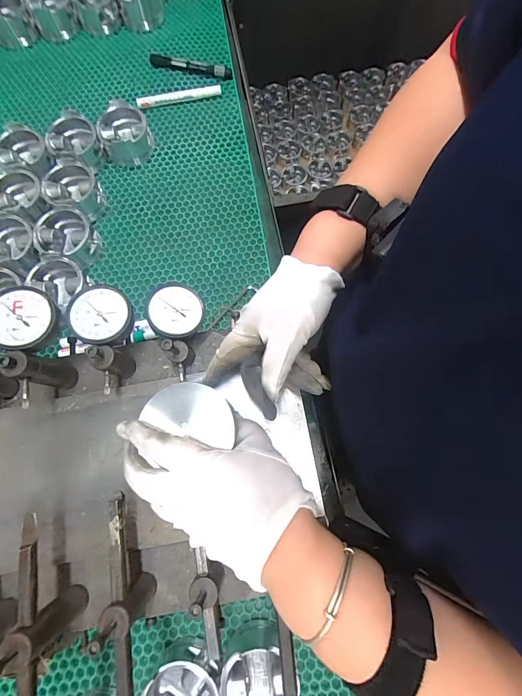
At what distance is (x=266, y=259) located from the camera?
1.687ft

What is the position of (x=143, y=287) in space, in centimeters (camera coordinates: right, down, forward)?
(-17.7, -9.2, 50.6)

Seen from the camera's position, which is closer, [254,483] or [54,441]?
[254,483]

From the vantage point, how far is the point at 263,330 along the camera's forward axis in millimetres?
264

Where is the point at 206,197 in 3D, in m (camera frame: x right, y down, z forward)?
(-0.089, -0.246, 0.548)

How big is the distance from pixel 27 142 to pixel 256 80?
1.139m

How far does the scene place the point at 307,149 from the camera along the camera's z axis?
121.7 cm

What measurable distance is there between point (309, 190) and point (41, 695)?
50.26 inches

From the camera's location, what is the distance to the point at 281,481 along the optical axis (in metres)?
0.236

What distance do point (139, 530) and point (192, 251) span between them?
0.383 meters

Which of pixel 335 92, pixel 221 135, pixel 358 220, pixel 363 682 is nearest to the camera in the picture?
pixel 363 682

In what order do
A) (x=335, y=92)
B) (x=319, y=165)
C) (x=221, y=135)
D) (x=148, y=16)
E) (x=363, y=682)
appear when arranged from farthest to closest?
(x=335, y=92)
(x=319, y=165)
(x=148, y=16)
(x=221, y=135)
(x=363, y=682)

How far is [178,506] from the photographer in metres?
0.242

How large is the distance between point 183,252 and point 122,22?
1.829 feet

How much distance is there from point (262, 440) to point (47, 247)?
450 millimetres

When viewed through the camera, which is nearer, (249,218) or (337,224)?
(337,224)

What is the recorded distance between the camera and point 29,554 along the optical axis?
25.1cm

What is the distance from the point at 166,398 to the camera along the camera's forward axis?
270 millimetres

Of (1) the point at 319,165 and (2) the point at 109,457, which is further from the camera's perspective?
(1) the point at 319,165

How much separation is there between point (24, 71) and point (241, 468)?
2.997 feet

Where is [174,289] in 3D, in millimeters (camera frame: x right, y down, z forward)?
(-84, -57, 327)

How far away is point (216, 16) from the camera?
0.702 metres

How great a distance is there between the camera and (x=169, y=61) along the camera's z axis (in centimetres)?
64.4
